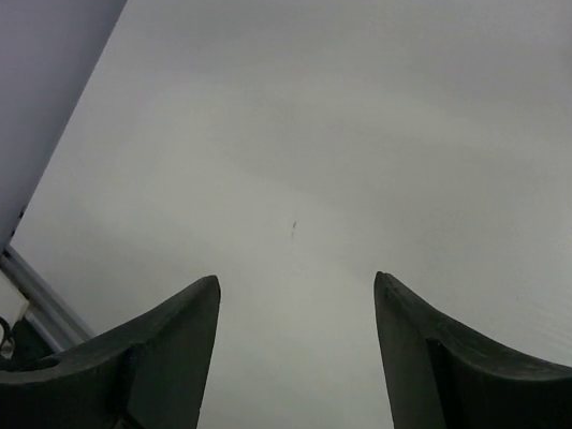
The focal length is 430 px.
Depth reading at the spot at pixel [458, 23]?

31 centimetres

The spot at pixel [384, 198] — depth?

30 centimetres

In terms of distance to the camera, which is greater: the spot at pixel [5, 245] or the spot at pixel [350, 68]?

the spot at pixel [5, 245]

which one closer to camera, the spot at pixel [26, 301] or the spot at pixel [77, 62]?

the spot at pixel [26, 301]

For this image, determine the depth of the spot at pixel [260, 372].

32 centimetres

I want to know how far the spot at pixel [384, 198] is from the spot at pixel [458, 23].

14 centimetres

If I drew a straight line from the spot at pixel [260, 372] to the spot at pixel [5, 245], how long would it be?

53 centimetres

